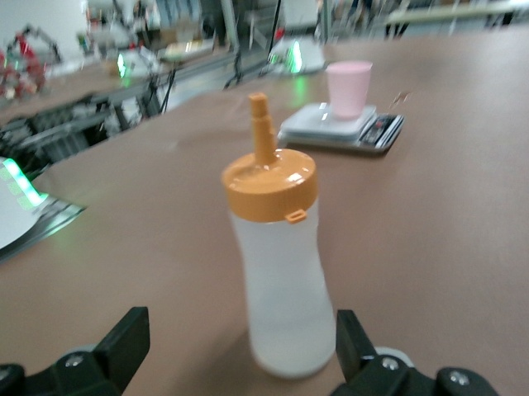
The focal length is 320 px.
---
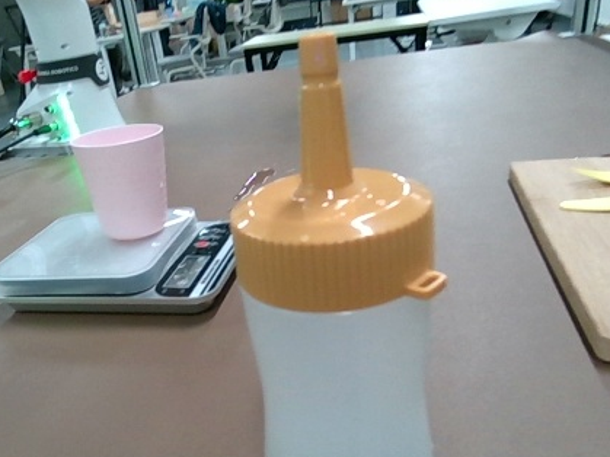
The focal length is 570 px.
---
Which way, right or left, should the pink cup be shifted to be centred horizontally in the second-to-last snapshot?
left

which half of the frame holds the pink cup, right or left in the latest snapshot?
left

